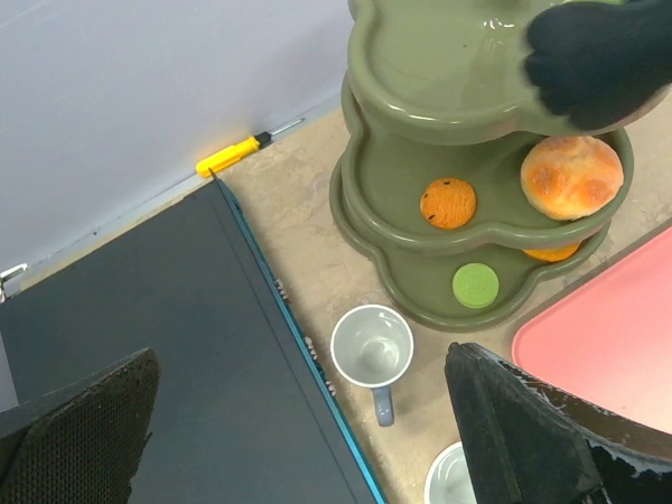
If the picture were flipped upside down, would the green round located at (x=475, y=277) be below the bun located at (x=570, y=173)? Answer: no
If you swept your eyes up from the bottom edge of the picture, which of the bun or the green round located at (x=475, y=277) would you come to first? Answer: the green round
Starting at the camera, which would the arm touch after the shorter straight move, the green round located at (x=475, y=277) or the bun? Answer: the bun
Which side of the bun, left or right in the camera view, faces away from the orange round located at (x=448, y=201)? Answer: right
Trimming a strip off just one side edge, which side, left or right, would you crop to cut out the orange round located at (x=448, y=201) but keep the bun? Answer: left
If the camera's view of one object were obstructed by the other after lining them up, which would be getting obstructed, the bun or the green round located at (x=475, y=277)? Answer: the green round
